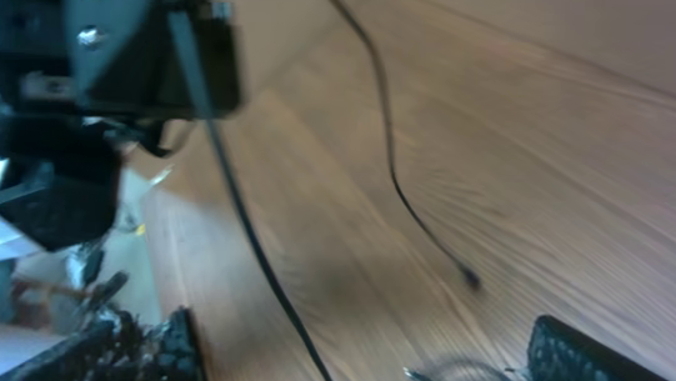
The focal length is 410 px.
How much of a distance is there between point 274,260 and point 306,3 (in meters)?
0.610

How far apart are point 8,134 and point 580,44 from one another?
26.52 inches

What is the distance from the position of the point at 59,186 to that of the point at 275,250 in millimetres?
470

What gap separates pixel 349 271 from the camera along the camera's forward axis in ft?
1.977

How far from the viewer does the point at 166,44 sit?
148 mm

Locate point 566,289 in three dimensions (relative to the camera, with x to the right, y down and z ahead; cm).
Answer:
(26.0, 11.2, 45.7)

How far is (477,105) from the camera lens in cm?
65.5

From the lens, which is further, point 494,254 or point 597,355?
point 494,254

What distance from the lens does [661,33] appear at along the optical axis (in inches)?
18.30

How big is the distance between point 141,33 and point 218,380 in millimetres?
589

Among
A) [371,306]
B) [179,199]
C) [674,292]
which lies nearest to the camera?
[674,292]

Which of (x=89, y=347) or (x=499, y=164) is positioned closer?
(x=89, y=347)

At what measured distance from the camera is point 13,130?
226 millimetres

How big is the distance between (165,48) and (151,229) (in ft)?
2.743

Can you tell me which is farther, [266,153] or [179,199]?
[179,199]

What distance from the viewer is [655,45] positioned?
484 mm

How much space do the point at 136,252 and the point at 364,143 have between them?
0.549 metres

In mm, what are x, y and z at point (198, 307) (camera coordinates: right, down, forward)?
(-243, 204, 708)

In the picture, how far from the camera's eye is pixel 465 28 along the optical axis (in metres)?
0.771

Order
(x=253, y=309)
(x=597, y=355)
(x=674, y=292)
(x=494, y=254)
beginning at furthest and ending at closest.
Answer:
(x=253, y=309) > (x=494, y=254) > (x=674, y=292) > (x=597, y=355)

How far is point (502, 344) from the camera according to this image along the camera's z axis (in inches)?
18.02

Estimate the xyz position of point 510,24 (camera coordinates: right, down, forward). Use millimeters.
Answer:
(298, -287, 690)

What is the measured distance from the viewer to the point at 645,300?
16.40 inches
